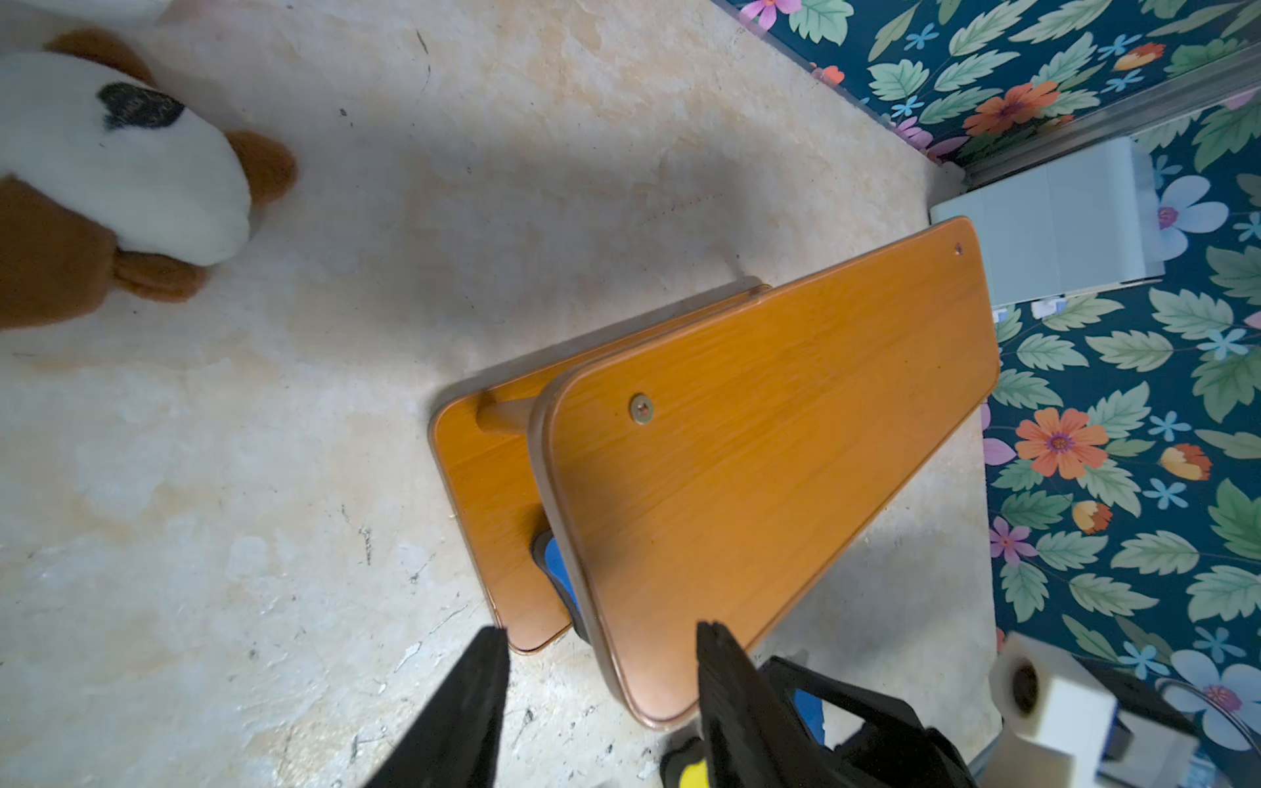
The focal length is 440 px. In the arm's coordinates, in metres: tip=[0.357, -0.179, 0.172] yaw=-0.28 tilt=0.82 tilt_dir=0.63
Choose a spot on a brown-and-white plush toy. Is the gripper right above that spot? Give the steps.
Brown-and-white plush toy: pixel (101, 176)
Spot straight below the gripper: (579, 625)
Offset right in the image ≈ -0.123 m
Offset up in the image ≈ 0.126 m
Image right, in the arm's axes = (cos(yaw), sin(yaw)) = (cos(-0.28), sin(-0.28)) = (0.961, -0.276)
Image up, in the arm's axes = (-sin(yaw), cos(yaw)) = (0.276, 0.961)
Move = offset right × image right + offset up × image up = -0.123 × (0.961, -0.276) + 0.126 × (0.276, 0.961) = (-0.083, 0.155) m
Goal = tip + move = (0.357, -0.179) + (-0.083, 0.155) = (0.274, -0.024) m
Length of the move = √((-0.083)² + 0.155²) = 0.176 m
Lined up (within 0.02 m)? 0.176 ≥ 0.02, so no
